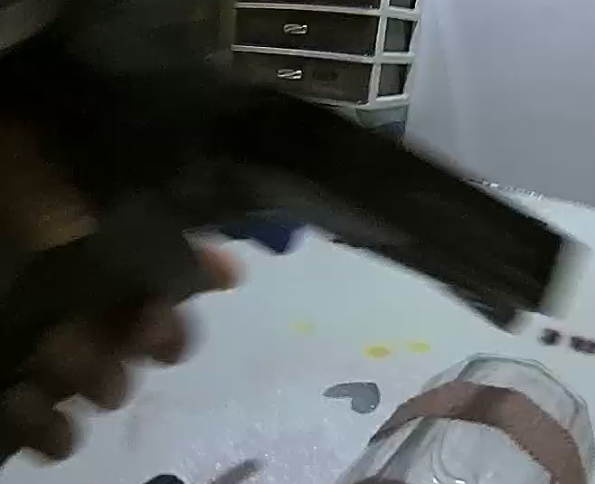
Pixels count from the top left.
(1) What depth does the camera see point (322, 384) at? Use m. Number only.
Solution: 0.34
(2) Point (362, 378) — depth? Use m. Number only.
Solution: 0.35
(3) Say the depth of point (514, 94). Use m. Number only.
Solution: 1.27
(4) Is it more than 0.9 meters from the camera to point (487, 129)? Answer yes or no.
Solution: yes
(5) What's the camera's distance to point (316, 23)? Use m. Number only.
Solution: 1.24
